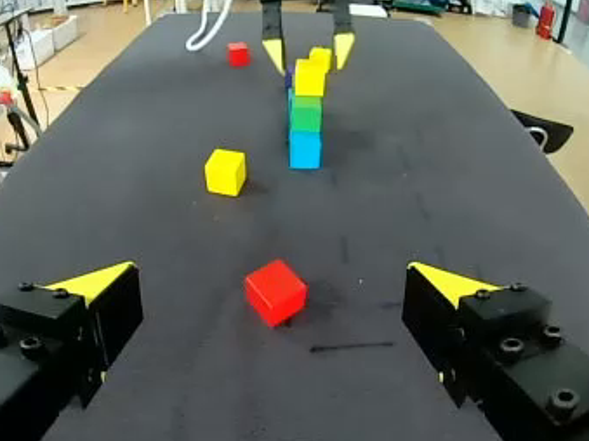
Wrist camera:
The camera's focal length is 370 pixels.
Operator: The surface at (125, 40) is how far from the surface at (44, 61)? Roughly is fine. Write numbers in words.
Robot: seventy-eight centimetres
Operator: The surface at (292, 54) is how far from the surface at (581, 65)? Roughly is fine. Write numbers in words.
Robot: four hundred one centimetres
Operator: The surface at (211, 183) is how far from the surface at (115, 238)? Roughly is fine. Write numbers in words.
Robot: eleven centimetres
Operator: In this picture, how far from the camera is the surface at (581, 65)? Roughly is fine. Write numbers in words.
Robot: two hundred eighty centimetres
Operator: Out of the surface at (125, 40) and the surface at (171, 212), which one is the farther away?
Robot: the surface at (125, 40)
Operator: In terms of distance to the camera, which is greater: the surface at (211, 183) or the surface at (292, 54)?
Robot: the surface at (292, 54)
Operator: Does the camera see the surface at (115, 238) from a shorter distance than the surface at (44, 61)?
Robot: yes
